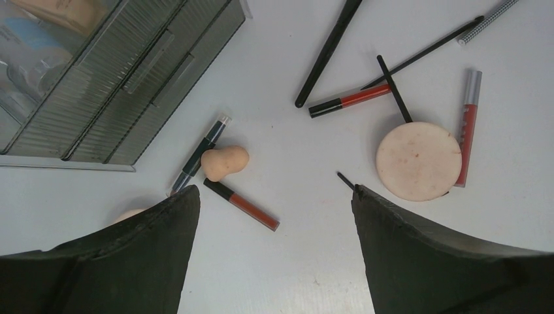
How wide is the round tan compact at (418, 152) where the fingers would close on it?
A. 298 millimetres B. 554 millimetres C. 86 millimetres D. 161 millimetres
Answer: C
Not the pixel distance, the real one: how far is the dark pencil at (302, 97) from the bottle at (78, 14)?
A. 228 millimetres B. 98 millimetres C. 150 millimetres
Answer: A
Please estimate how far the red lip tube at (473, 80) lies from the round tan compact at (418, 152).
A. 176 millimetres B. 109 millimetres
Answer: B
